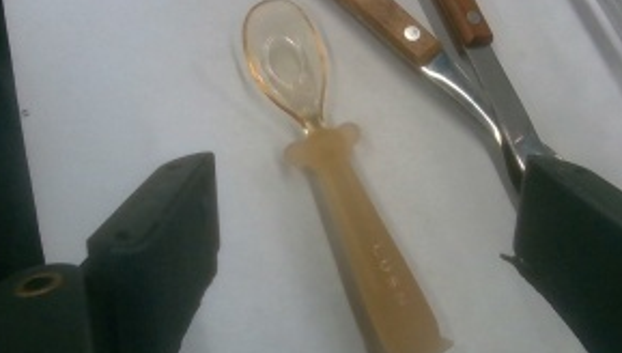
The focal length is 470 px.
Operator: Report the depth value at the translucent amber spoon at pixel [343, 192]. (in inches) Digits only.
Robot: 6
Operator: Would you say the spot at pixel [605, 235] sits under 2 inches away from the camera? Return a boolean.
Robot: False
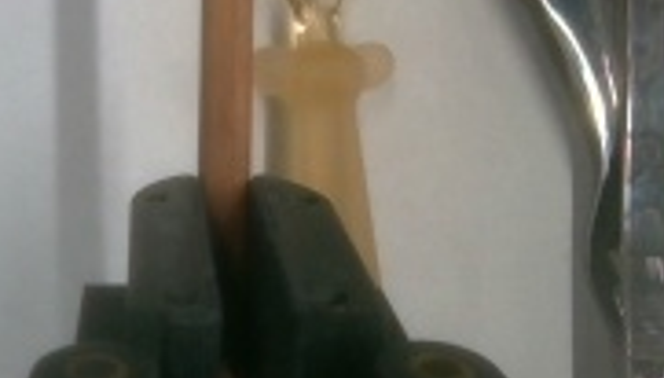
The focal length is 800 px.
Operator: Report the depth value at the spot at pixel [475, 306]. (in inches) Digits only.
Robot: 7
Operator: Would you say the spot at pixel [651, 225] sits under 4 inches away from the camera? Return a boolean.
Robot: False
